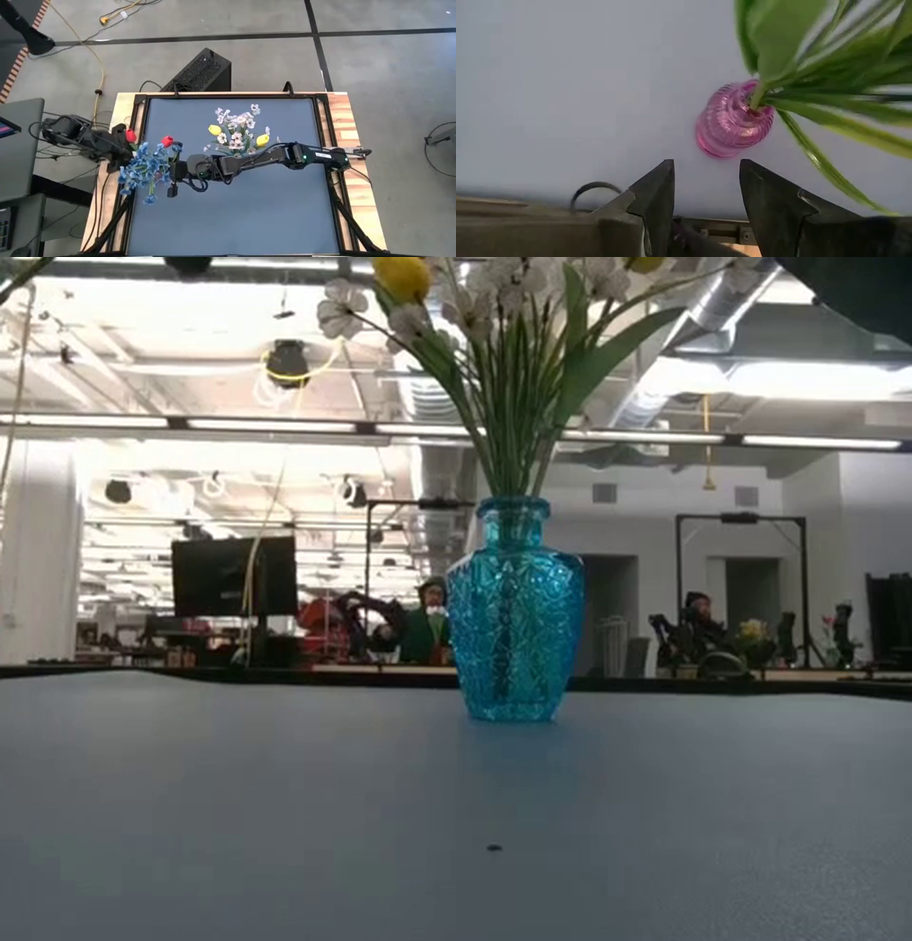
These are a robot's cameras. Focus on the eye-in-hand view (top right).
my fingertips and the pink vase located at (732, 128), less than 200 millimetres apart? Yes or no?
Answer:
Yes
